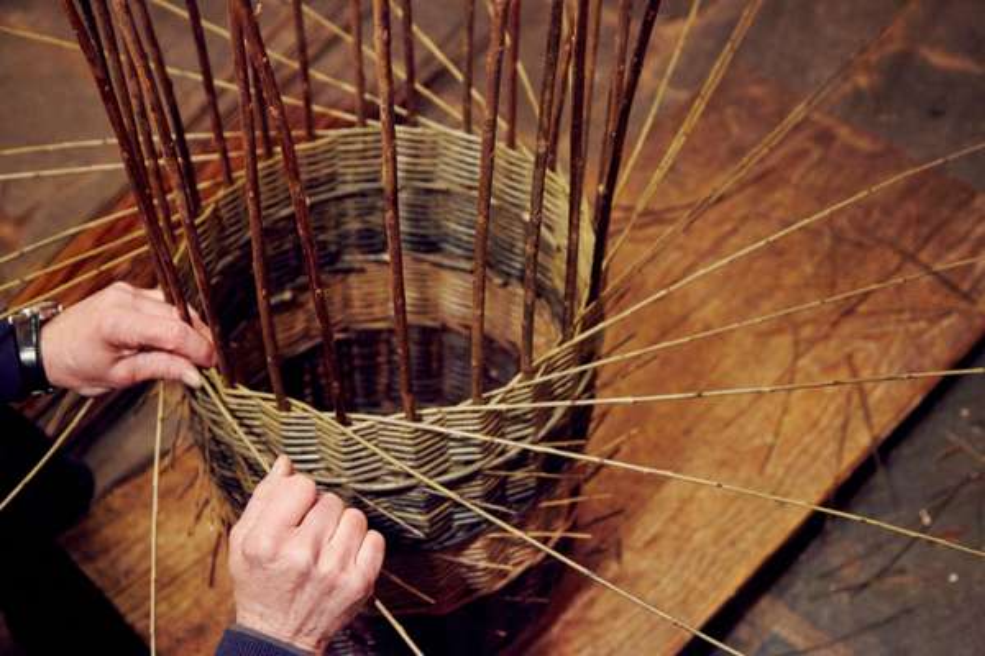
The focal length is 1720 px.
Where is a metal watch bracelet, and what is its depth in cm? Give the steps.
Position in the image: (32, 346)
Endpoints: (32, 394), (33, 305)
Apparent size = √((33 - 32)² + (394 - 305)²) = 89 px
Real size ≈ 6.5 cm
Distance from the camera = focal length × real size / apparent size = 1720 × 6.5 / 89 = 125.6 cm
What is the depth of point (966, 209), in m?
1.613
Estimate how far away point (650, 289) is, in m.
1.564
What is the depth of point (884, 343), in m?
1.525
